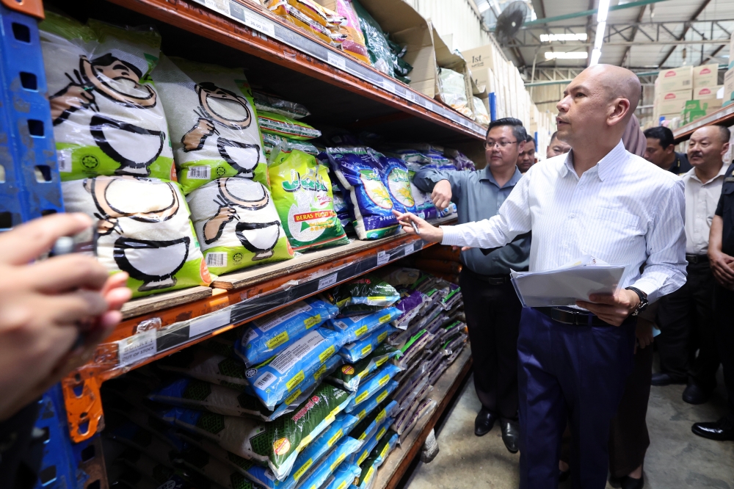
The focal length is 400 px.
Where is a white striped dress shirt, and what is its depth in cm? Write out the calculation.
Location: (594, 218)
Endpoints: (442, 227), (682, 225)
Size in the image = √((682 − 442)² + (227 − 225)²) = 240 px
True size ≈ 74.7 cm
Depth = focal length × true size ÷ size in the image = 400 × 74.7 ÷ 240 = 124.5 cm
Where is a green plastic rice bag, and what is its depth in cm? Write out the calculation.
Location: (269, 434)
Endpoints: (166, 419), (345, 406)
Size in the image = √((345 − 166)² + (419 − 406)²) = 179 px
True size ≈ 48.8 cm
Depth = focal length × true size ÷ size in the image = 400 × 48.8 ÷ 179 = 109.1 cm
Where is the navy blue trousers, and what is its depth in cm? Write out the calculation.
Location: (569, 397)
Endpoints: (556, 488), (578, 327)
Size in the image = √((578 − 556)² + (488 − 327)²) = 162 px
True size ≈ 53.8 cm
Depth = focal length × true size ÷ size in the image = 400 × 53.8 ÷ 162 = 132.8 cm
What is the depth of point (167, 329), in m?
0.72
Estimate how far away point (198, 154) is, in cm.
91.2
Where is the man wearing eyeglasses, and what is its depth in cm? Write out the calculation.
Location: (490, 274)
Endpoints: (490, 124), (511, 450)
Size in the image = √((511 − 490)² + (450 − 124)²) = 327 px
True size ≈ 161.1 cm
Depth = focal length × true size ÷ size in the image = 400 × 161.1 ÷ 327 = 197.1 cm
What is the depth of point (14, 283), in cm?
38.1
